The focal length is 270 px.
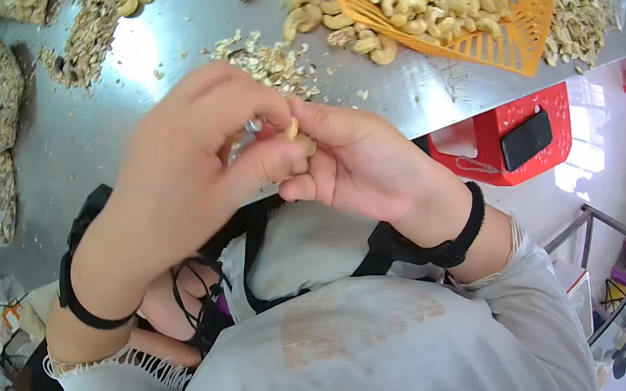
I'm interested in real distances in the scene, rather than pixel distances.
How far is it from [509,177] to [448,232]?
0.42m

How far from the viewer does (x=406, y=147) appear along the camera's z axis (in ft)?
0.52

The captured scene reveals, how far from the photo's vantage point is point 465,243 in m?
0.19

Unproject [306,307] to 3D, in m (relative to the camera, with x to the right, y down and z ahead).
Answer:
(-0.005, 0.093, 0.214)

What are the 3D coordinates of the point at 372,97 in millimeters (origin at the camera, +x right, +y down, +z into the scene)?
(51, -81, 215)

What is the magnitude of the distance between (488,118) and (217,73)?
531 millimetres

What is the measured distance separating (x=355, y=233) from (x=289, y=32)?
0.650 ft

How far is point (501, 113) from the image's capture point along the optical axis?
42.9 centimetres

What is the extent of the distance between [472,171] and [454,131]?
487 mm

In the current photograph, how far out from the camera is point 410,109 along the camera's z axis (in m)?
0.22

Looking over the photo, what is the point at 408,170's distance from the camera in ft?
0.52

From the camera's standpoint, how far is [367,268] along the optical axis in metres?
0.26

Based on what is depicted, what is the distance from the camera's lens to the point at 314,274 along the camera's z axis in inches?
10.33

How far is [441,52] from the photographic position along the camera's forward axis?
0.15 m

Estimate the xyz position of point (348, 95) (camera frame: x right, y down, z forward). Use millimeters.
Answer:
(30, -82, 214)

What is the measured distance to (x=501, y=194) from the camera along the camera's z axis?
108.2 centimetres
